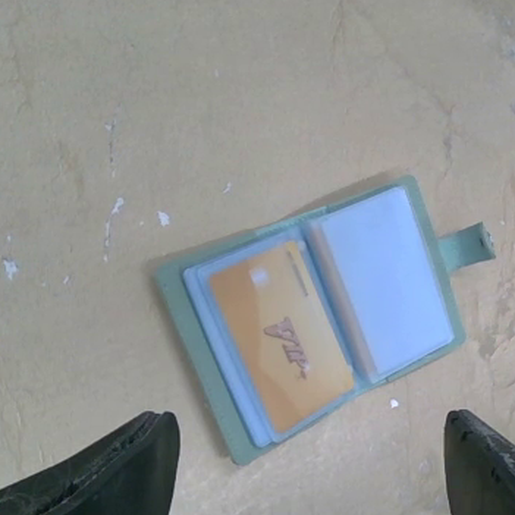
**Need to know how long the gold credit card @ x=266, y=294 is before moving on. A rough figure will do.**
8 centimeters.

